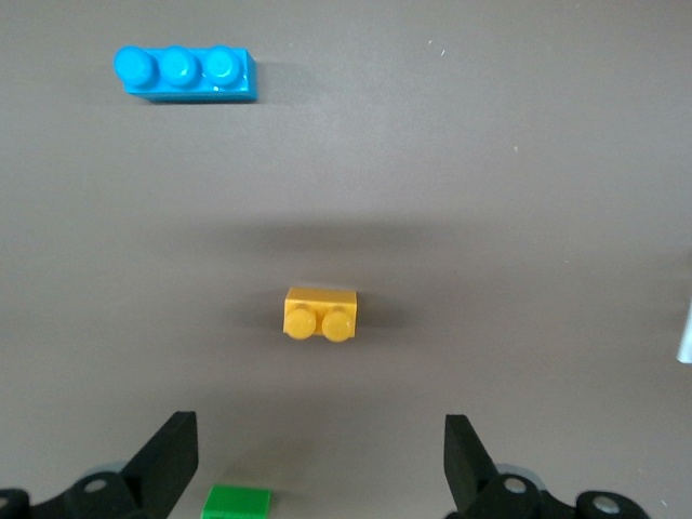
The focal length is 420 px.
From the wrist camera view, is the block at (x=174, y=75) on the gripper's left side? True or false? true
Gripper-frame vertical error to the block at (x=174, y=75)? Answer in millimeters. up 188 millimeters
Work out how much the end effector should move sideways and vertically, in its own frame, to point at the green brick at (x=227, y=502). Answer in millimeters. left 115 millimeters, down 204 millimeters
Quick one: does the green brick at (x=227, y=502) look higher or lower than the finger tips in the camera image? lower
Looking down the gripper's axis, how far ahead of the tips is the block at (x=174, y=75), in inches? 6.3 inches
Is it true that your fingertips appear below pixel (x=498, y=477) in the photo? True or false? false
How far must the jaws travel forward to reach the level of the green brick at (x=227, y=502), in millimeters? 245 millimeters
